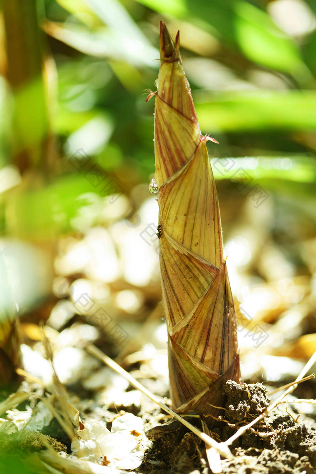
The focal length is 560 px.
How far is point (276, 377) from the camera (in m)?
0.286
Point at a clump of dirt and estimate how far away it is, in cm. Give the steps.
Position in the image: (244, 400)
Edge pixels: (226, 405), (266, 395)
Size in pixels = √((266 − 226)² + (405 − 395)²) = 41 px
True size ≈ 1.6 cm
Depth = focal length × true size ÷ size in pixels = 560 × 1.6 ÷ 41 = 21.9 cm
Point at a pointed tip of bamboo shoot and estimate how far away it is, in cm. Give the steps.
Position in the image: (169, 45)
Edge pixels: (160, 20), (173, 60)
Size in pixels = √((173 − 160)² + (60 − 20)²) = 42 px
True size ≈ 1.4 cm
Depth = focal length × true size ÷ size in pixels = 560 × 1.4 ÷ 42 = 18.7 cm
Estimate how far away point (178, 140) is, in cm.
19.7
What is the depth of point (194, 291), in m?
0.208
